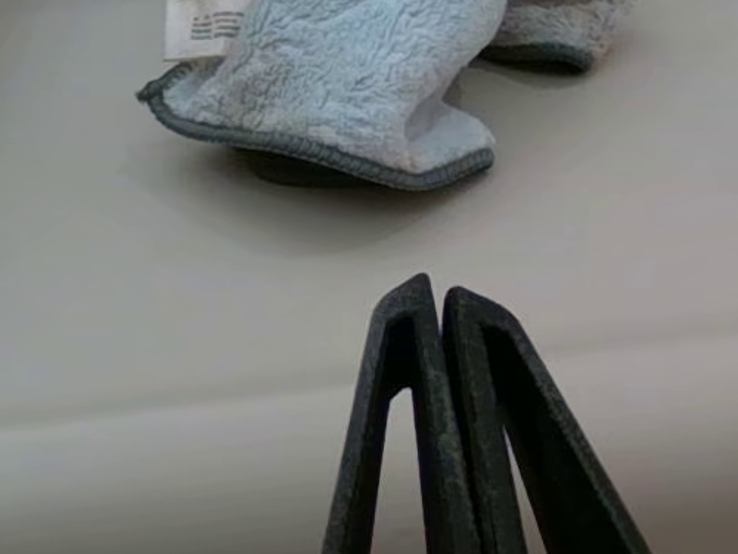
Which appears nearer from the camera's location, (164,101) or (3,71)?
(164,101)

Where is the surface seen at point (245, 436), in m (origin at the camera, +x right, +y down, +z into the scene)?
(-0.028, 0.036, 0.212)

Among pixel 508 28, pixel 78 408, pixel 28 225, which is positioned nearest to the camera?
pixel 78 408

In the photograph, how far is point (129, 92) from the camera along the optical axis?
13.35 inches

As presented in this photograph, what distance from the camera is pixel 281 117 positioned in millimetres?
256

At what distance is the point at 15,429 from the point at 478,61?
0.667ft

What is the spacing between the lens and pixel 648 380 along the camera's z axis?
0.217 m

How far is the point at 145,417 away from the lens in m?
0.217

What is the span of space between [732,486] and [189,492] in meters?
0.123

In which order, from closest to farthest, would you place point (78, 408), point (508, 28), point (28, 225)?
point (78, 408) → point (28, 225) → point (508, 28)

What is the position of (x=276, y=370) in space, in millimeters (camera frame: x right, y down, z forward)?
(-22, 23, 229)

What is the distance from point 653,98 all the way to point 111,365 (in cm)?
19.3

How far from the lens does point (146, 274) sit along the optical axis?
26.1cm

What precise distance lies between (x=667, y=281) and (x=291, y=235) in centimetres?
10.3

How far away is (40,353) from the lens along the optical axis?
0.239 metres

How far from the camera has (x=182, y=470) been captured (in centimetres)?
20.9

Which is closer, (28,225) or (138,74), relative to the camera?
(28,225)

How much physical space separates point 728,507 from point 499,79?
17.1cm

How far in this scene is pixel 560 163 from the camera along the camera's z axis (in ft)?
0.948

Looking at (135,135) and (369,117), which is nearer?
(369,117)

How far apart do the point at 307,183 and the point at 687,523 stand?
145 mm

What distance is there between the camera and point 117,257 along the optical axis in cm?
26.7

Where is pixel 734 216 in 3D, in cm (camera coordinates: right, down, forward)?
(10.1, -1.7, 26.4)
